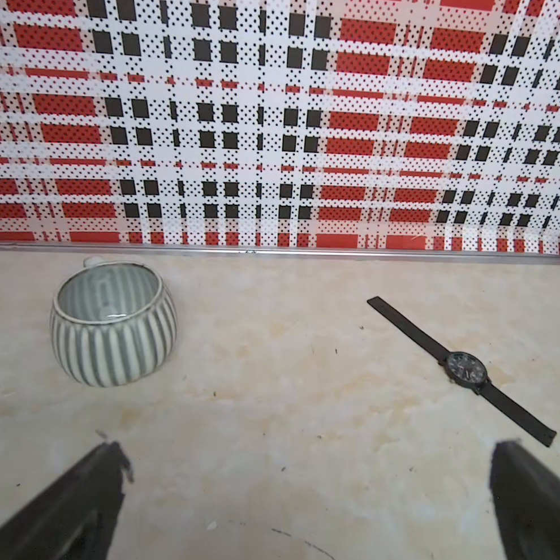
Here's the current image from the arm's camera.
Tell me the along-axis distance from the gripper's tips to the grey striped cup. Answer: 18.0 centimetres
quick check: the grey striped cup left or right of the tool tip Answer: Left
